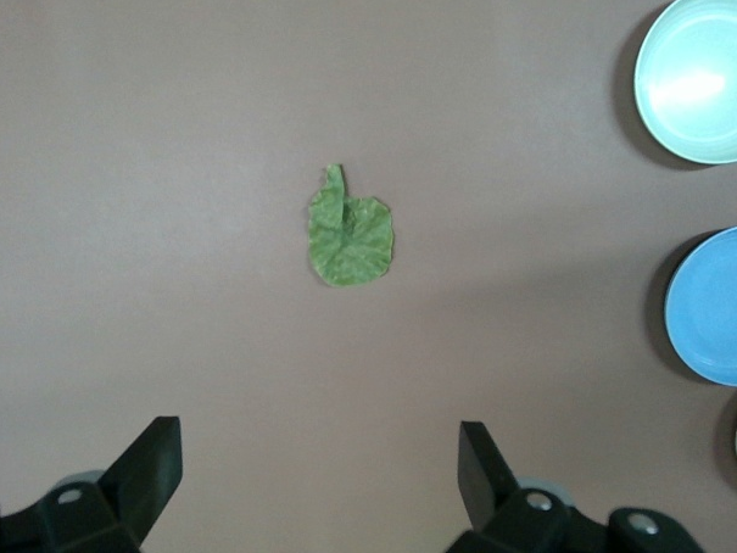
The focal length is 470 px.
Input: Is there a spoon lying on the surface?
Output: No, there is no spoon in view.
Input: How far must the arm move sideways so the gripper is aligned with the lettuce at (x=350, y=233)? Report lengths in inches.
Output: Right 0.3 in
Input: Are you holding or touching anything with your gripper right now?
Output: No, your gripper's jaws are open and nothing is between them.
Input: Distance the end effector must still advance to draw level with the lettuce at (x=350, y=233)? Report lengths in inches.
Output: 16.4 in
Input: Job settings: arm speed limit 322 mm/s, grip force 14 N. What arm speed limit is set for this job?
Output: 322 mm/s
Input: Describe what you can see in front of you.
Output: A green leaf lies on a plain greyish-beige surface. Along the right side are a pale turquoise dish and a blue dish, both cut off by the edge of the view, with a sliver of another object below them. Your two black gripper jaws show at the bottom.
